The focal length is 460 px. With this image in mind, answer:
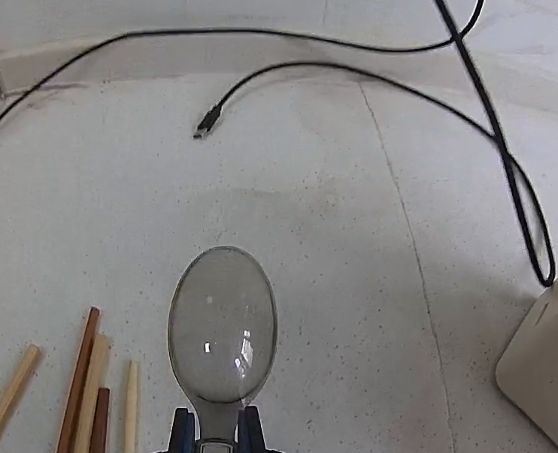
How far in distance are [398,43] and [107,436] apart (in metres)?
0.34

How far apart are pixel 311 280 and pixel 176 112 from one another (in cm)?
16.3

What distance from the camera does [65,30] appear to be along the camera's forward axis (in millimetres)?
314

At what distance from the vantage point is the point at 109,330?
0.21m

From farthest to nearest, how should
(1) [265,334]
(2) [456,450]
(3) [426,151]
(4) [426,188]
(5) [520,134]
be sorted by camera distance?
(5) [520,134] > (3) [426,151] > (4) [426,188] > (2) [456,450] > (1) [265,334]

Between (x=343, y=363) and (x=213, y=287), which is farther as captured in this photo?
(x=343, y=363)

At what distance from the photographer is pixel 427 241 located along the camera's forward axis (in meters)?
0.26

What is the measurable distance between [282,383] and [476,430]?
0.320 ft

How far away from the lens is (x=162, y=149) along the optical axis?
0.956 ft

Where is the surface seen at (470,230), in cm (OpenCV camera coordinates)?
(11.8, -0.2, 26.9)

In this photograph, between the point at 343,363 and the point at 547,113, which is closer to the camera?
the point at 343,363

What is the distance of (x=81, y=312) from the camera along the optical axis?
0.693ft

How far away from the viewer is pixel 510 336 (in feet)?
0.74

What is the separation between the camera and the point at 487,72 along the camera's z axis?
1.186 feet

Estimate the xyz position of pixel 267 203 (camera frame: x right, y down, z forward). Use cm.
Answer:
(-0.7, -1.3, 26.6)

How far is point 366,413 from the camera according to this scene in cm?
19.2

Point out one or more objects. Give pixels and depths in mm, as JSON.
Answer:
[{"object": "grey translucent spoon", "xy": [223, 332], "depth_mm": 134}]

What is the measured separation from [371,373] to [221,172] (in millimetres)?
148
